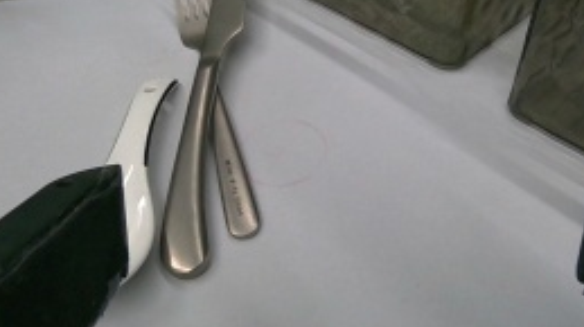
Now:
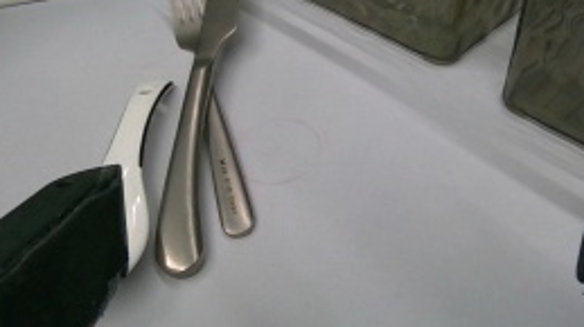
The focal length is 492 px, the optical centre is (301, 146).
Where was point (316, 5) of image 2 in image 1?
[322, 6]
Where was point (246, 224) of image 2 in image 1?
[252, 226]
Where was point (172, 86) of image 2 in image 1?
[177, 84]
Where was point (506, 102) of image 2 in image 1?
[511, 109]
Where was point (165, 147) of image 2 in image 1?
[170, 146]
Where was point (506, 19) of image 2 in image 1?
[512, 25]
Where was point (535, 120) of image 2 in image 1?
[540, 128]
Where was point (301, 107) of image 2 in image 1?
[306, 108]
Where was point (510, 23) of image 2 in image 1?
[517, 30]
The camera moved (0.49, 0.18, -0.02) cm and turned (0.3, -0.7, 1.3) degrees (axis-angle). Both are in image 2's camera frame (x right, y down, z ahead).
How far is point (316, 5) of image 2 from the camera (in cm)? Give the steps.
Match in image 1: (322, 6)
Lens distortion: small
Corrected for the turn = (322, 6) rotated by (-0.3, 0.7, -1.3) degrees = (325, 8)
Parallax in x = 325 - 316 = 9 px, too small to triangulate
Depth: about 29.4 cm
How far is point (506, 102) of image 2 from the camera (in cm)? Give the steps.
Match in image 1: (511, 109)
Lens distortion: small
Corrected for the turn = (511, 109) rotated by (-0.3, 0.7, -1.3) degrees = (517, 107)
Parallax in x = 517 - 506 = 11 px
Pixels from centre = 517 - 301 = 216 px
Depth = (focal length * move right - pixels from centre * move ahead) / parallax = (492 * 0.49 - 216 * (-0.02)) / 11 = (241.08 - (-4.32)) / 11 = 245.4 / 11 = 22.3 cm
